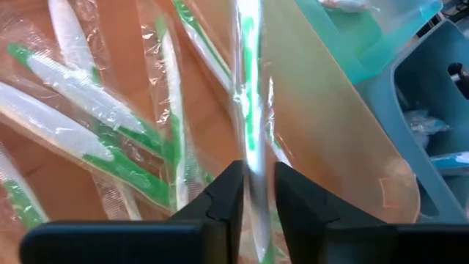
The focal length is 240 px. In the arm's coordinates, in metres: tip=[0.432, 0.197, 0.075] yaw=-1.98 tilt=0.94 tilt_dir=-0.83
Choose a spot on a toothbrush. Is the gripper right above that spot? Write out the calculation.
Toothbrush: at (33, 114)
Where the gripper would land: (257, 175)
Offset right in the image ~ -0.097 m
Offset up in the image ~ 0.022 m
Image right, in the arm's axes = (cos(yaw), sin(yaw)) = (cos(-1.98), sin(-1.98)) = (-0.398, -0.917)
Image up, in the arm's axes = (-sin(yaw), cos(yaw)) = (0.917, -0.398)
Move = offset right * image right + offset up * image up = -0.097 * (-0.398, -0.917) + 0.022 * (0.917, -0.398) = (0.059, 0.080) m
Goal = tip + move = (0.432, 0.197) + (0.059, 0.080) = (0.491, 0.277) m
Distance to move = sqrt(0.059**2 + 0.080**2) = 0.099 m
Lined up (within 0.02 m)? 0.099 >= 0.02, so no
